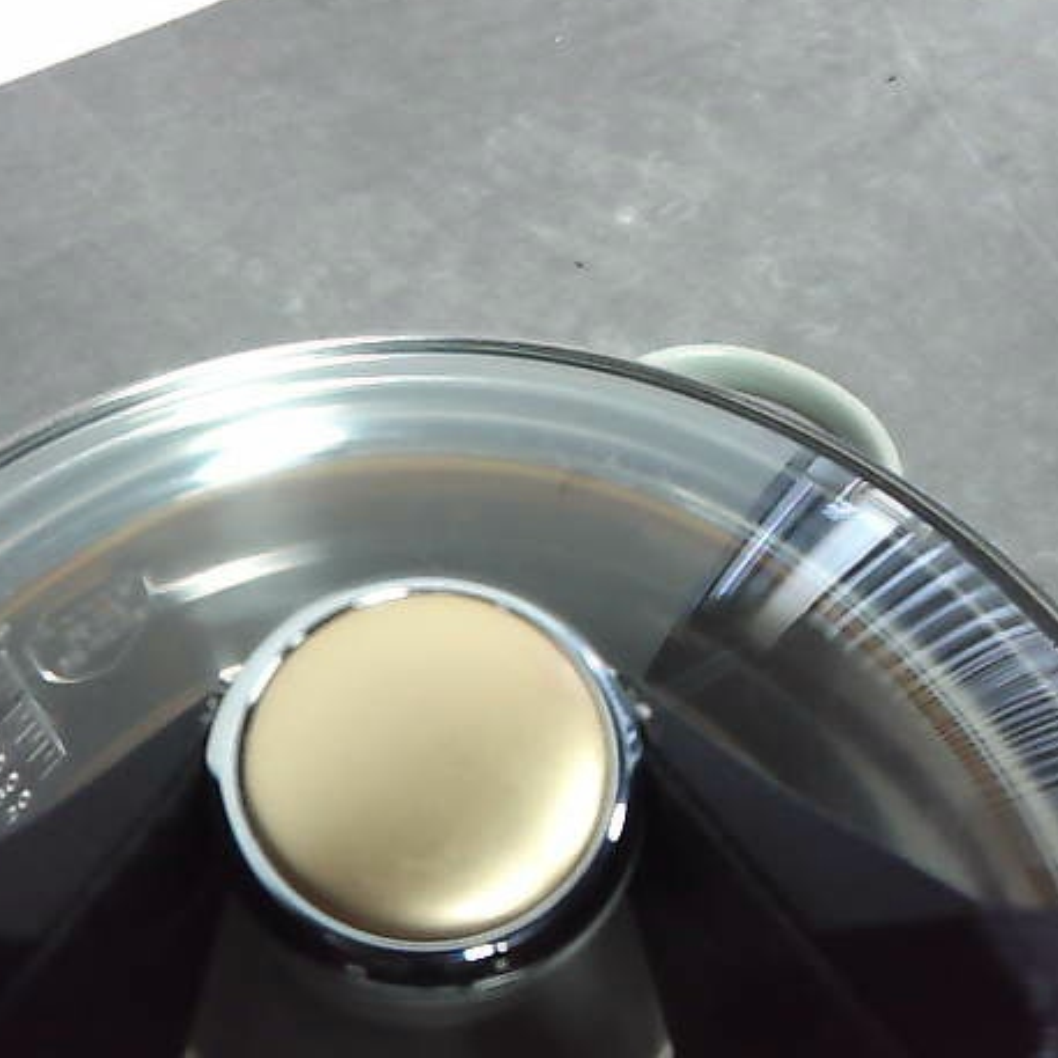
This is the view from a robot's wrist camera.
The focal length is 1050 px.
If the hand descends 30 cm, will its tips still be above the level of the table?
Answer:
no
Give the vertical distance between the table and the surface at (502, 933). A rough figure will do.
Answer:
20 cm
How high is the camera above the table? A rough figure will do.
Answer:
30 cm
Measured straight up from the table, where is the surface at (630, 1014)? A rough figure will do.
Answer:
17 cm
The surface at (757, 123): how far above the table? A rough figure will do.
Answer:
0 cm
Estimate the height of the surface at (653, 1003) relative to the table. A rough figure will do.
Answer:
17 cm
